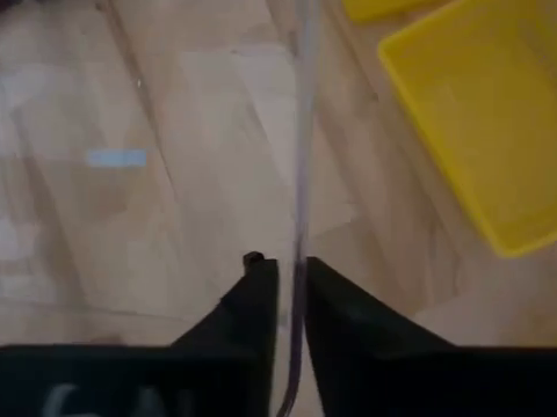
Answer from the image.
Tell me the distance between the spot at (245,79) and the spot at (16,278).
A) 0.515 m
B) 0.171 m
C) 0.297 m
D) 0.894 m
C
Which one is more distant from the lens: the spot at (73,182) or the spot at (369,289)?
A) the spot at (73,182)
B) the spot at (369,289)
A
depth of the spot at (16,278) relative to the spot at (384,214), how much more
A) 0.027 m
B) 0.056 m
B
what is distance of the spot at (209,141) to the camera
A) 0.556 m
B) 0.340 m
B
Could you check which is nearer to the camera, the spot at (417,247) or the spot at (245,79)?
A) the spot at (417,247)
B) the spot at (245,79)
A
